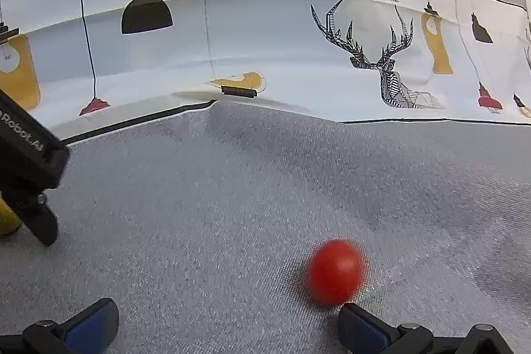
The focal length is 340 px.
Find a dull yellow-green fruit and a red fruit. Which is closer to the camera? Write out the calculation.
Dull yellow-green fruit: at (1, 220), depth ≈ 17.1 cm
Red fruit: at (335, 273), depth ≈ 13.9 cm
Compare the depths: 13.9 < 17.1
Closer: red fruit
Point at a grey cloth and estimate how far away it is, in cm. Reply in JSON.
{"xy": [193, 218], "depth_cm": 18.7}
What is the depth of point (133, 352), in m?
0.125
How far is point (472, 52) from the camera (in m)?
0.426
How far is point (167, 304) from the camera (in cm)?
14.4
